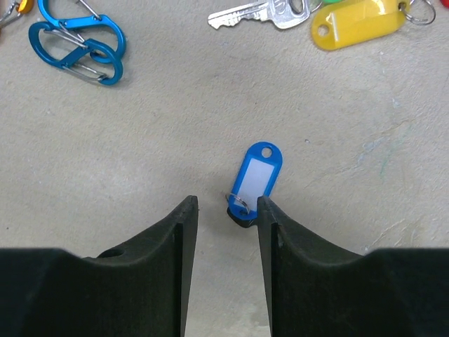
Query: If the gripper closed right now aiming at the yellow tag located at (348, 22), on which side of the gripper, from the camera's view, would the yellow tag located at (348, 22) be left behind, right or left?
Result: Right.
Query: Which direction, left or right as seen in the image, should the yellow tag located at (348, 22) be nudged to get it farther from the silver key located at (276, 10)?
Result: Right.
